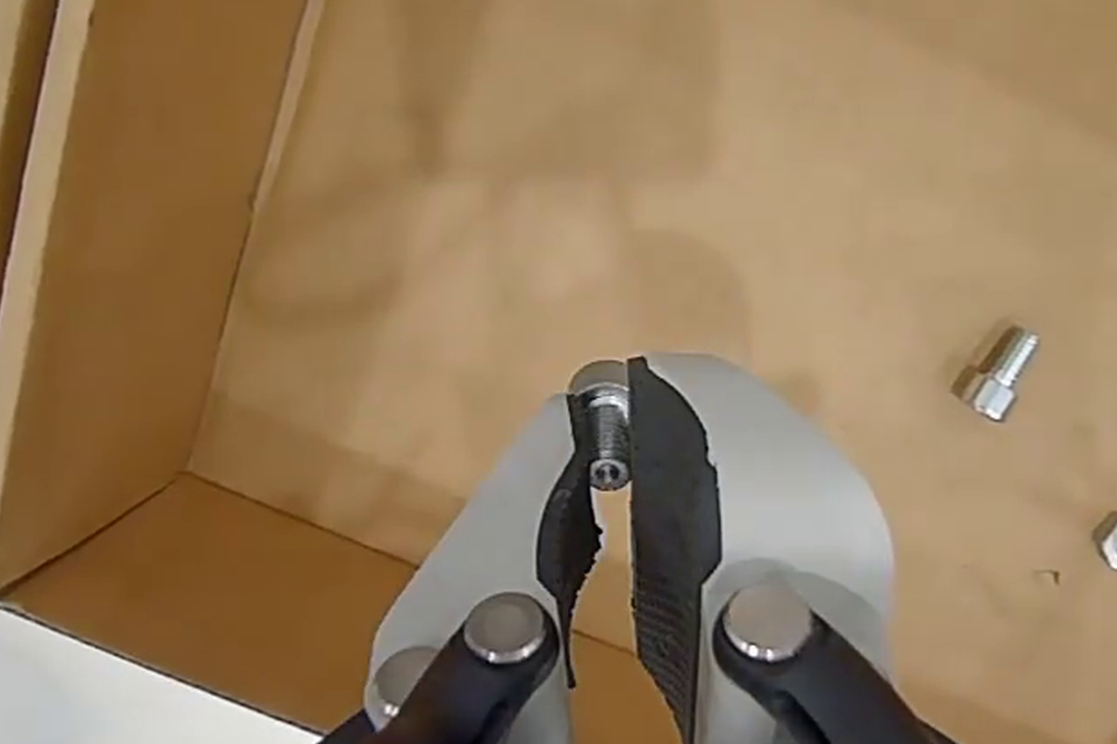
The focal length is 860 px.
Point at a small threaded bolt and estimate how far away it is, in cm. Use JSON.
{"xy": [603, 386], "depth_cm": 12.9}
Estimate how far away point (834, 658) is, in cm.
8.2
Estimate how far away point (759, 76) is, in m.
0.185
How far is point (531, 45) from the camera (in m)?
0.185
